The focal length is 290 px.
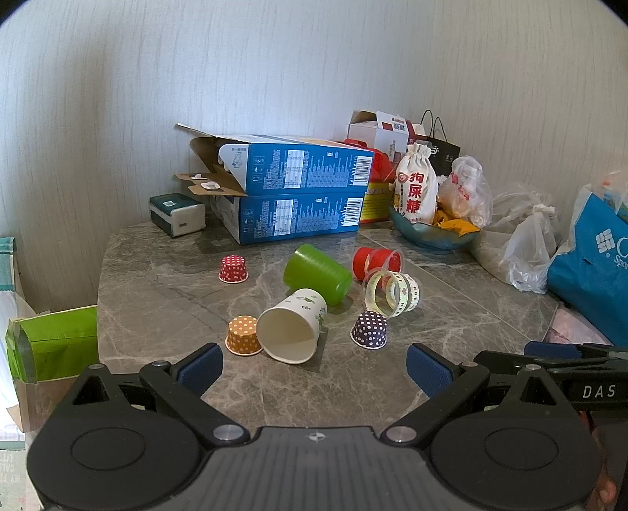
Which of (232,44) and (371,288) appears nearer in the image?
(371,288)

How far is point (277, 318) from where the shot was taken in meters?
0.314

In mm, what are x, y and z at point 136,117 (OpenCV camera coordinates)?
(-422, -377, 525)

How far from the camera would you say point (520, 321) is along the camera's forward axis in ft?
1.488

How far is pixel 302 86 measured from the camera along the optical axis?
0.727 meters

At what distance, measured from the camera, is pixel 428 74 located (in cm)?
92.7

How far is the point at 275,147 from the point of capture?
50.7cm

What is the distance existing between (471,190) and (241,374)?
617mm

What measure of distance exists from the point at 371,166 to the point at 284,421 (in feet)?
2.122

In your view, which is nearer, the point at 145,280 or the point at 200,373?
the point at 200,373

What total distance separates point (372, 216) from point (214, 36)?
65.9 cm

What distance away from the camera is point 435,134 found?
3.366ft

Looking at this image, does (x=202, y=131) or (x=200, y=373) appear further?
(x=202, y=131)

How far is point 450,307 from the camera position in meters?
0.472

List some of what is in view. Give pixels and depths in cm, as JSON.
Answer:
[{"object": "small orange dotted cup", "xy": [243, 336], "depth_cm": 32.4}, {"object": "purple dotted cup", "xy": [370, 329], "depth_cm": 36.1}, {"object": "white paper cup", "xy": [293, 328], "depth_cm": 31.2}, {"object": "table", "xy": [165, 275], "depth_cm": 45.8}, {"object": "green cup", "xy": [318, 273], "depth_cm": 41.6}]

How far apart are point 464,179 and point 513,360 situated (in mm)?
586

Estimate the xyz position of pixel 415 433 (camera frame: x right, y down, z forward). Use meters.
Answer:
(0.023, 0.036, 0.058)

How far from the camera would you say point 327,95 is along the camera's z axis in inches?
30.92
